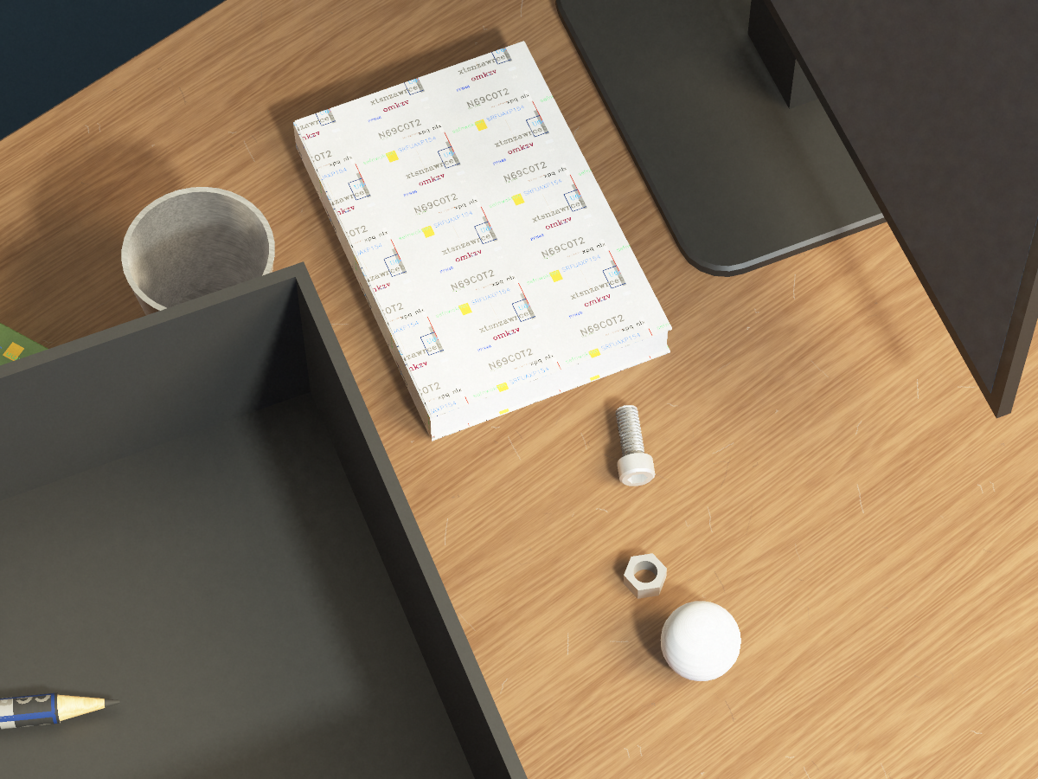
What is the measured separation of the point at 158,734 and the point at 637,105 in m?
0.443

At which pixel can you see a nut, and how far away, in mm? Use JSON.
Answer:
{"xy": [644, 587], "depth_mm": 1551}

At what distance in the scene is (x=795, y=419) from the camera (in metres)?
1.609

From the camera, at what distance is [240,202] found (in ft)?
5.183

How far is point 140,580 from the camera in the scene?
156.2 centimetres

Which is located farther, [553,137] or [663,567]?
[553,137]

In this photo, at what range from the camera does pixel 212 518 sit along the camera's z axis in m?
1.579

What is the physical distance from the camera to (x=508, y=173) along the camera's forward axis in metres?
1.654

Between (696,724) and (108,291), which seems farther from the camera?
(108,291)

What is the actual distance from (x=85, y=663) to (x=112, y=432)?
0.120 m

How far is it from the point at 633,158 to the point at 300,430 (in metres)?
0.244

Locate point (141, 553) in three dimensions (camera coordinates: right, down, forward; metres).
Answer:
(-0.193, 0.084, 1.570)

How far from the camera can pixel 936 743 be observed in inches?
59.85

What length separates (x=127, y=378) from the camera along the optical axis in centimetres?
153.2

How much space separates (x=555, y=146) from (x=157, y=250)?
0.225 metres

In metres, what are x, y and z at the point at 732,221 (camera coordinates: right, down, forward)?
(0.115, -0.091, 1.657)

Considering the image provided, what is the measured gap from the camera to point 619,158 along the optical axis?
1.688m

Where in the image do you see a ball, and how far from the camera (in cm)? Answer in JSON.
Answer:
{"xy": [701, 640], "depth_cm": 150.6}
